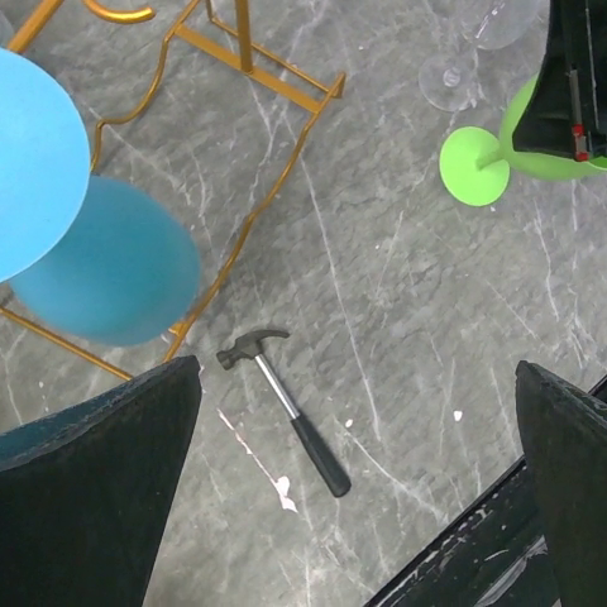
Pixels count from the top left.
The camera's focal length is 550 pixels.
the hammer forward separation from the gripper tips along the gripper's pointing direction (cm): 19.7
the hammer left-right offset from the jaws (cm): 11.1 left
